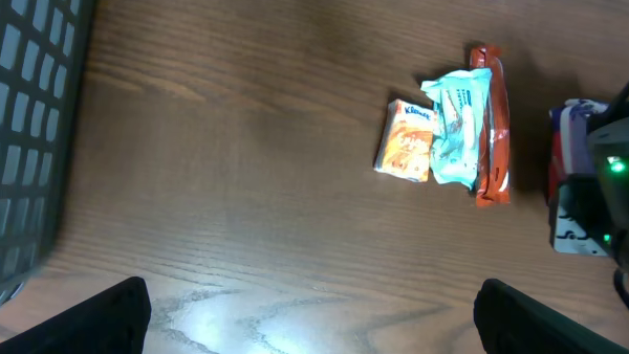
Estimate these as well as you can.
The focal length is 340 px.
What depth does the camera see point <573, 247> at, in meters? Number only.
0.30

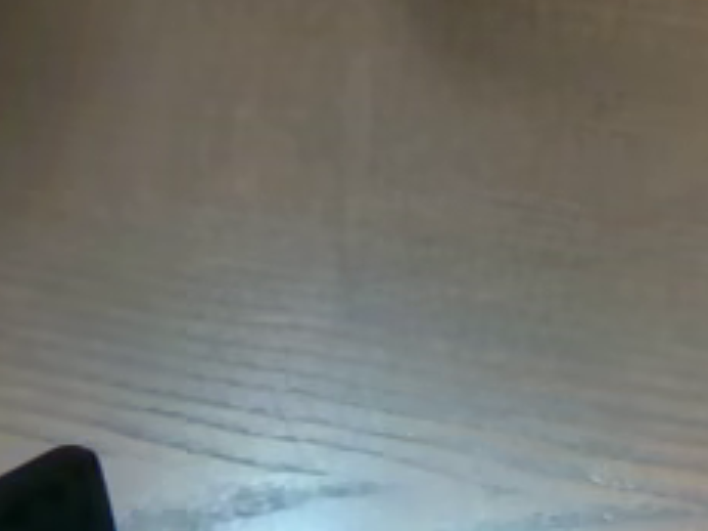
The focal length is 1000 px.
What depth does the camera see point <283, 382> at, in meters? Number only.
0.35

